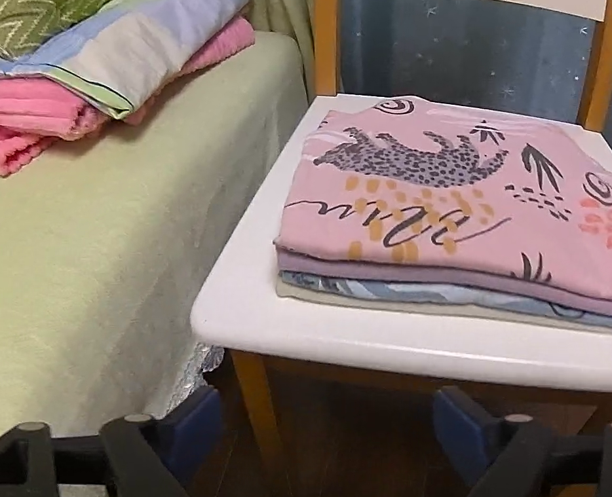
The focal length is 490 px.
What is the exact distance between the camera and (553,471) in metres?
0.079

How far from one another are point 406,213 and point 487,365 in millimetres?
104

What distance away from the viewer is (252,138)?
647 millimetres

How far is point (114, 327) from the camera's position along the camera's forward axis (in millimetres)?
391

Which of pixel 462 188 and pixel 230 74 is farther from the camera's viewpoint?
pixel 230 74

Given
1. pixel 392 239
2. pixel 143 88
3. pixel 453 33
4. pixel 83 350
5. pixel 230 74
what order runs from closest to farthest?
pixel 392 239
pixel 83 350
pixel 143 88
pixel 230 74
pixel 453 33

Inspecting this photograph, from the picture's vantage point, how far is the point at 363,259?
0.273m

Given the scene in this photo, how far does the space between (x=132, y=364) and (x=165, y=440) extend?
0.353 meters

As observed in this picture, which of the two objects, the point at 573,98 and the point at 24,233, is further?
the point at 573,98

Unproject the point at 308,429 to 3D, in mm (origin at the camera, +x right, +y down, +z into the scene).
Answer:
(3, 263, 678)

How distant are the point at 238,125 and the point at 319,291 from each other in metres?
0.363

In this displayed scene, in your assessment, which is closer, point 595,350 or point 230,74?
point 595,350

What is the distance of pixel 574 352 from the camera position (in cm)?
27.2

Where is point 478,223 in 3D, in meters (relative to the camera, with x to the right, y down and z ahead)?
(0.102, -0.016, 0.277)

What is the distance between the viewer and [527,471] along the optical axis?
72 mm

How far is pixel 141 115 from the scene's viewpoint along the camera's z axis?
52.9 centimetres

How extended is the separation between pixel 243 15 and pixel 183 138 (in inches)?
14.38

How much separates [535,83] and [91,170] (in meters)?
0.879

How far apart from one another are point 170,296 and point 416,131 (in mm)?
285

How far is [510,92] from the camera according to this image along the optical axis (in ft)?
3.031

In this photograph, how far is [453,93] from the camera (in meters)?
0.961

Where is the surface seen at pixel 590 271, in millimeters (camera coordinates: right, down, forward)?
(178, 12, 268)

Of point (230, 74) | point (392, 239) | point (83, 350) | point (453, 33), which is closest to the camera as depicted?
point (392, 239)
